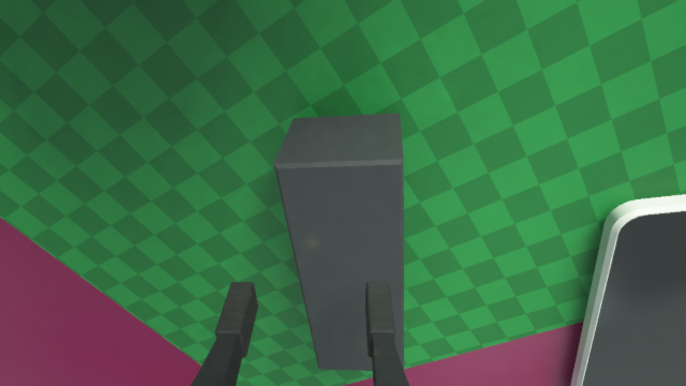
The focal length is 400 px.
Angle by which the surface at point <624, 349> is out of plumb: 90 degrees
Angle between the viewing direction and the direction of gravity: 36 degrees
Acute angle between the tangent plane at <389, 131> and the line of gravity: 0 degrees
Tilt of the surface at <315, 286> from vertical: 90 degrees
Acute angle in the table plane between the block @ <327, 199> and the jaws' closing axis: 85 degrees
